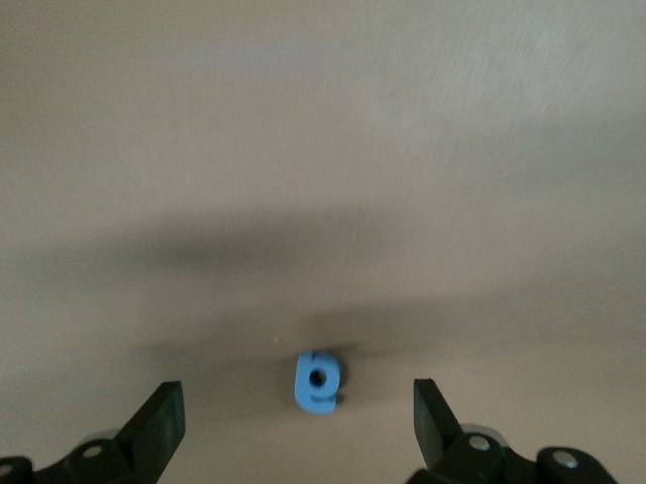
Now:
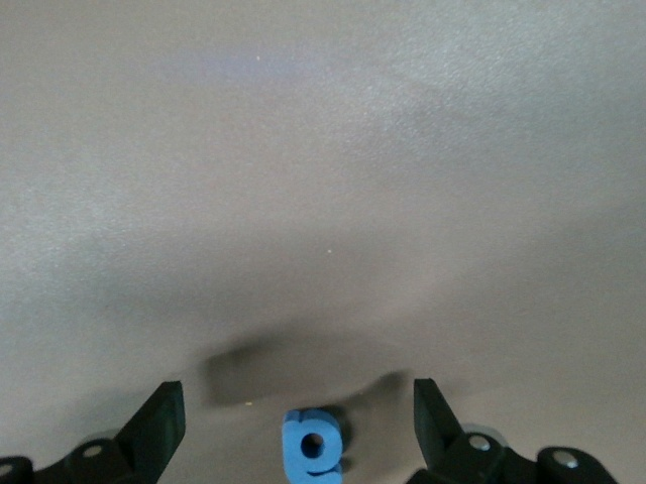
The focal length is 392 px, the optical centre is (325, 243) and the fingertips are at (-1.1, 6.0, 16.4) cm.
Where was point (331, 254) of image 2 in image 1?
[345, 227]
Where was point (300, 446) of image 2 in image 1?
[308, 378]
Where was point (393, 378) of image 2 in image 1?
[388, 337]
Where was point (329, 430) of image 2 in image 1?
[332, 369]
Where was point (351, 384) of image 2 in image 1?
[354, 337]
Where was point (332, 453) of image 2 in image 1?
[331, 386]
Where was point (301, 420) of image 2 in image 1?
[312, 360]
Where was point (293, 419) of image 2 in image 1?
[306, 358]
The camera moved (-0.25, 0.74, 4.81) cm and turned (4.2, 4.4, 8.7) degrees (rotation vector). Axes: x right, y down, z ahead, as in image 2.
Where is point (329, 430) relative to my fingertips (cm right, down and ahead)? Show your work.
Match in image 1: (332, 369)
Lens distortion: small
With the camera's turn undone = (332, 369) rotated by (-4.2, -4.4, -8.7) degrees = (323, 401)
Shift in y = 401 - 430 = -29 px
Pixels from centre = 401 - 243 = 158 px
Depth = (focal length * move down - pixels from centre * move ahead) / shift = (392 * 0.74 - 158 * 4.81) / (-29) = (290.08 - 759.98) / (-29) = -469.9 / (-29) = 16.2 cm
Right of the camera = (x - centre x) * depth / focal length = (329 - 325) * 16.2 / 392 = 0.2 cm
Down from the camera = (y - centre y) * depth / focal length = (430 - 243) * 16.2 / 392 = 7.7 cm
Offset = (right, down, depth) - fingertips = (0.2, 7.7, 16.2) - (-1.1, 6.0, 16.4) = (1.3, 1.7, -0.2) cm
Between the fingers? maybe
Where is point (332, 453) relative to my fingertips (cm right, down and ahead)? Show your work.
Match in image 1: (331, 386)
Lens distortion: small
With the camera's turn undone = (331, 386) rotated by (-4.2, -4.4, -8.7) degrees = (325, 419)
Shift in y = 419 - 453 = -34 px
Pixels from centre = 419 - 243 = 176 px
Depth = (focal length * move down - pixels from centre * move ahead) / shift = (392 * 0.74 - 176 * 4.81) / (-34) = (290.08 - 846.56) / (-34) = -556.48 / (-34) = 16.4 cm
Right of the camera = (x - centre x) * depth / focal length = (332 - 325) * 16.4 / 392 = 0.3 cm
Down from the camera = (y - centre y) * depth / focal length = (453 - 243) * 16.4 / 392 = 8.8 cm
Offset = (right, down, depth) - fingertips = (0.3, 8.8, 16.4) - (-1.1, 6.0, 16.4) = (1.4, 2.8, 0.0) cm
Between the fingers? no
